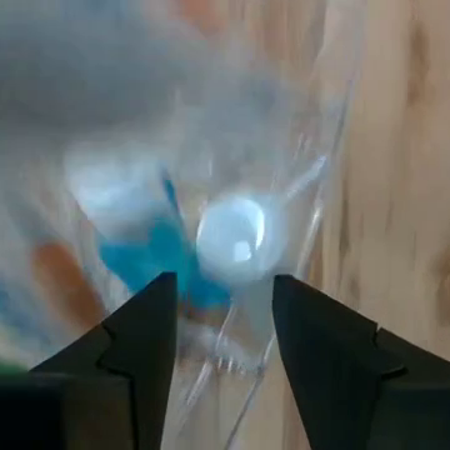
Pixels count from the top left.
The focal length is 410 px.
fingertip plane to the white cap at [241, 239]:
9 centimetres
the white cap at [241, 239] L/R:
right
